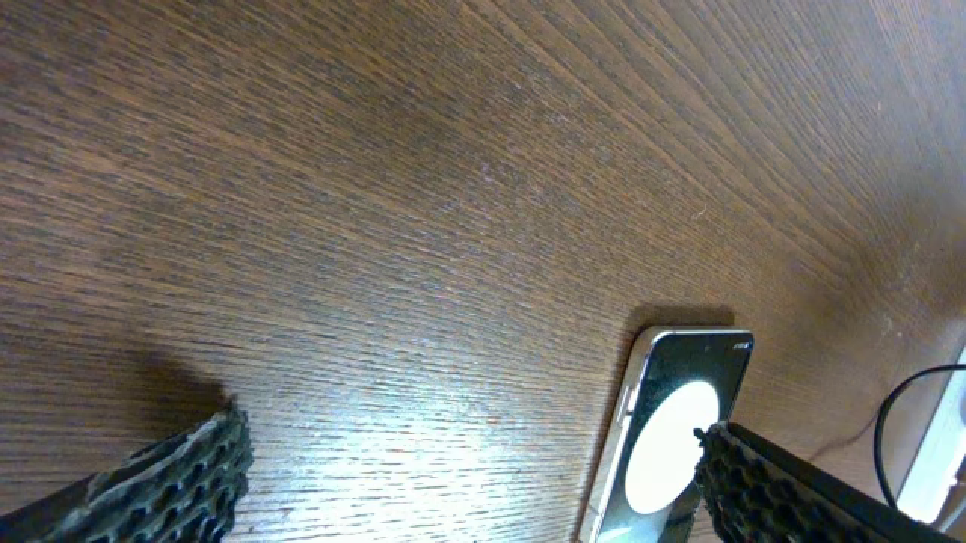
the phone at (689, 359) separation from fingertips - 0.11 metres.
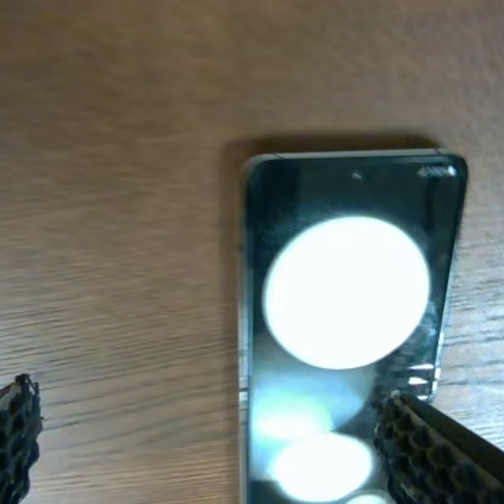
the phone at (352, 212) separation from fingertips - 0.08 metres.
